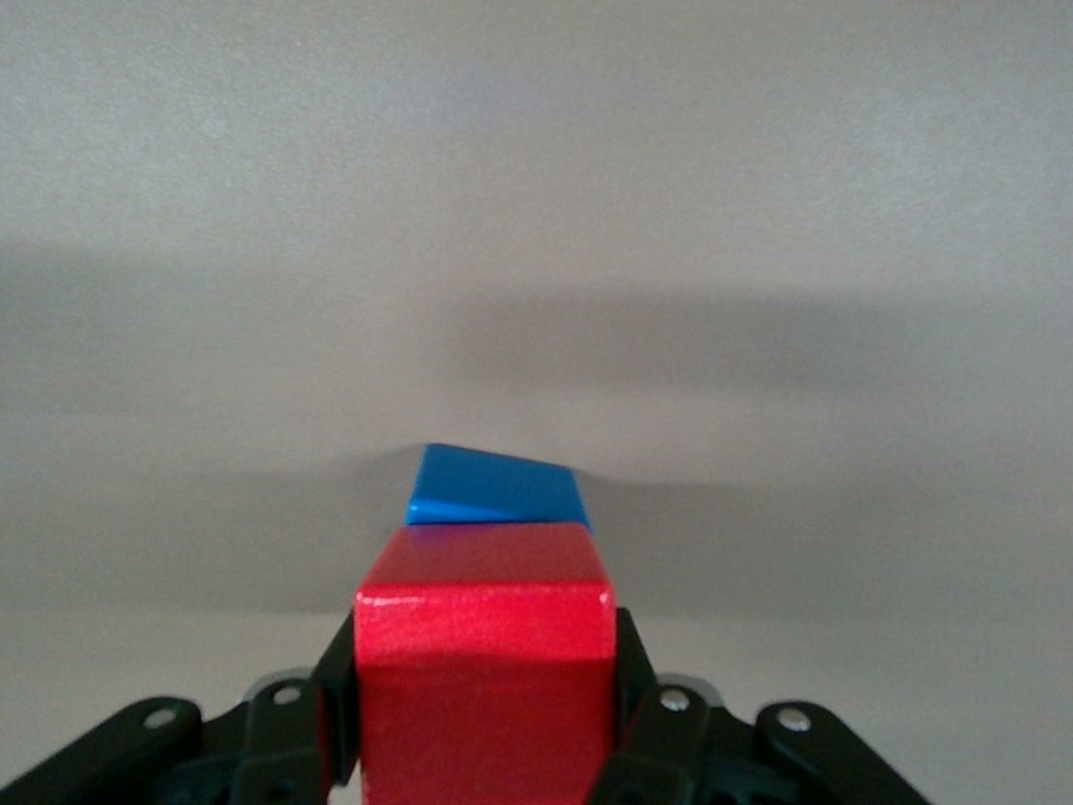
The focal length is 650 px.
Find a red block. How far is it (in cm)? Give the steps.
Position in the image: (487, 621)
Edge pixels: (357, 664), (612, 664)
Span in pixels = 612 − 357 = 255 px
True span ≈ 5.1 cm
Distance from the camera = focal length × true span ÷ span in pixels = 650 × 5.1 ÷ 255 = 13.0 cm
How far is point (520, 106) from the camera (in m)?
0.190
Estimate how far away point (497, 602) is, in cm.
12.9
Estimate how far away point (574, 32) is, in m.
0.186
